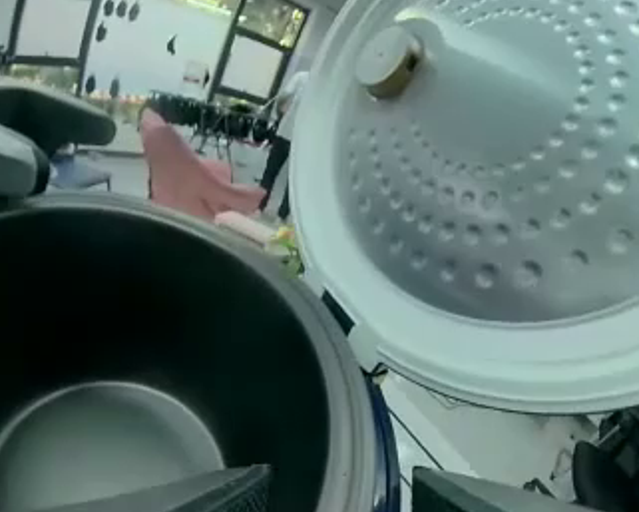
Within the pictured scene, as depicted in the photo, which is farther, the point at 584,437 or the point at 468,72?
the point at 584,437

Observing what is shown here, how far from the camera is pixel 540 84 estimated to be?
0.099 metres

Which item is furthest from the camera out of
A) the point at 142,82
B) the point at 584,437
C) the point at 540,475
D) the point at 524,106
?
the point at 142,82

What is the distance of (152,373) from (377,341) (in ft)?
0.401

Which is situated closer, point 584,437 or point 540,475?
point 540,475

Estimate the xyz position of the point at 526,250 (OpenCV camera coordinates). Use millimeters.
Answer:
(77, -5, 100)

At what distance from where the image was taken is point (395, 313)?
0.133 m

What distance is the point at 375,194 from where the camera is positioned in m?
0.162

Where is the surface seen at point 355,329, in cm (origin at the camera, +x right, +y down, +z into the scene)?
(1.7, 3.5, 13.8)

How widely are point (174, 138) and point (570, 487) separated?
3.057 metres

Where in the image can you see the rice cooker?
(385,469)

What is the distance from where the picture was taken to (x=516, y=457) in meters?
1.362

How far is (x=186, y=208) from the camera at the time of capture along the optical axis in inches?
66.73

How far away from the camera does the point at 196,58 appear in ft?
11.924

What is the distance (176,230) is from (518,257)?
151 mm

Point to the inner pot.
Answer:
(102, 307)

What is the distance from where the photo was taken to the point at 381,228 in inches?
6.19

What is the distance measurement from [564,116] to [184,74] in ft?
15.309

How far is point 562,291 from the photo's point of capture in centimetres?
8.6
